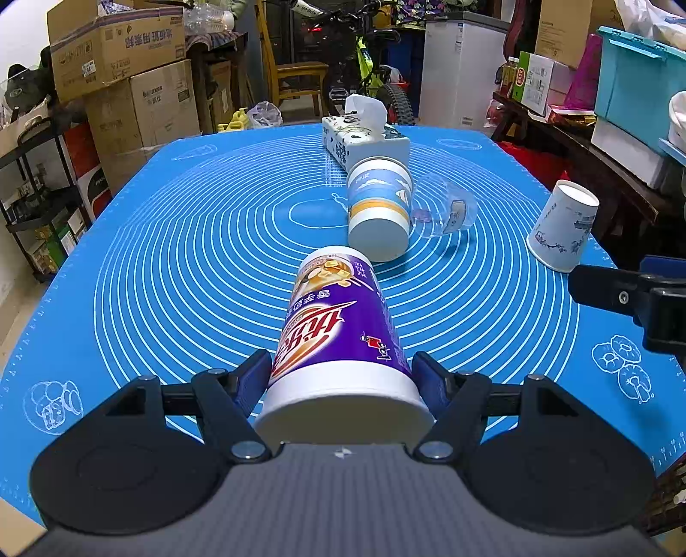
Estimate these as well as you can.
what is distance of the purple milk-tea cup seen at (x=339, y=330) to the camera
13.4 cm
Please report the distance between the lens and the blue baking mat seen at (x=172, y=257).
28.9 cm
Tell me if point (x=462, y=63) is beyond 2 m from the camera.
nope
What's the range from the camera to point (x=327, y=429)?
10.7 cm
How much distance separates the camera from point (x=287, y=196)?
37.3 cm
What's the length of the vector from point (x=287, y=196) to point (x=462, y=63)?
130.8 cm
